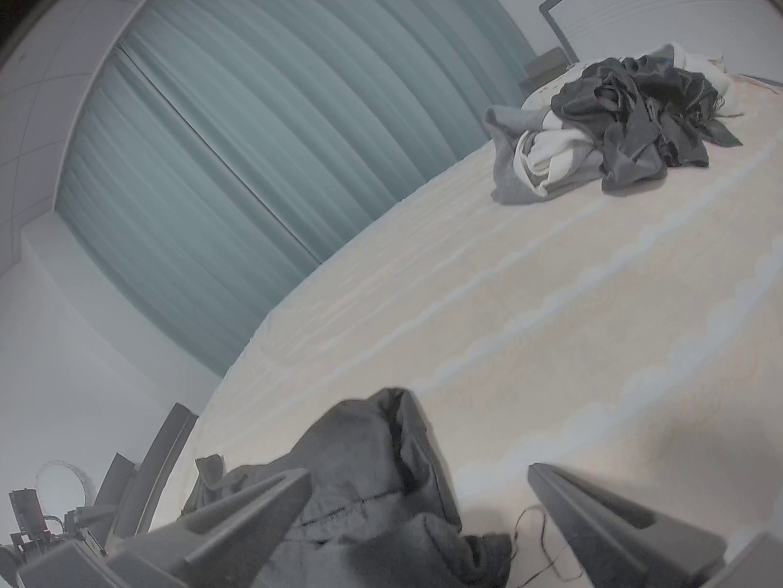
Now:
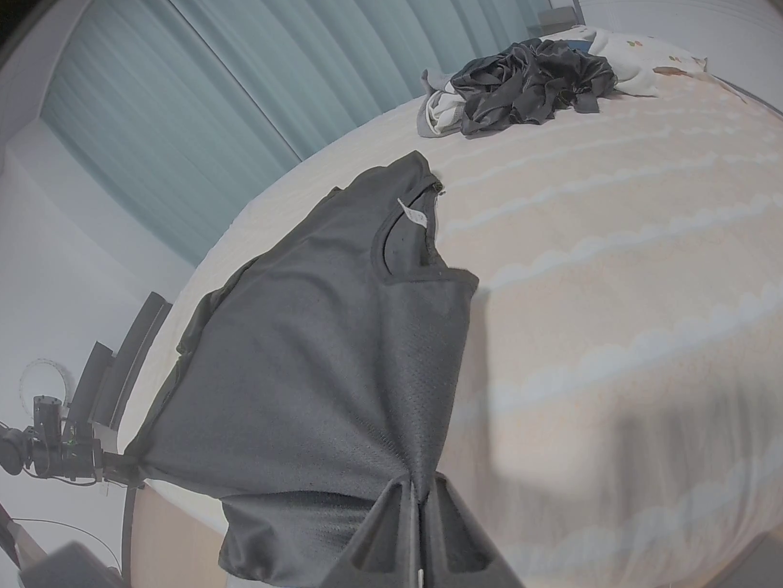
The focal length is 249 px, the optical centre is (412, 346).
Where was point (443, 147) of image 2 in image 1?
[582, 214]
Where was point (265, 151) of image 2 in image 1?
[281, 256]
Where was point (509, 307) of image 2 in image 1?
out of view
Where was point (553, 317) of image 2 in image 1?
out of view
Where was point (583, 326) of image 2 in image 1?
out of view
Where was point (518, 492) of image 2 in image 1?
out of view
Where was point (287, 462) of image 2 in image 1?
out of view
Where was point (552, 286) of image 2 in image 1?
out of view
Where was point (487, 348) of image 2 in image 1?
out of view
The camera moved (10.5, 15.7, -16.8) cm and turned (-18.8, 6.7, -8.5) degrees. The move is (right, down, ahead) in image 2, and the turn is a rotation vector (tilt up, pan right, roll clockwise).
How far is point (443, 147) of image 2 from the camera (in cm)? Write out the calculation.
Same point in image 1: (582, 214)
Lens distortion: too large to triangulate
Depth by eye ≈ 32.1 cm
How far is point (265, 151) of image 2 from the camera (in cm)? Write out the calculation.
Same point in image 1: (281, 256)
Lens distortion: too large to triangulate
Depth by eye ≈ 120.5 cm
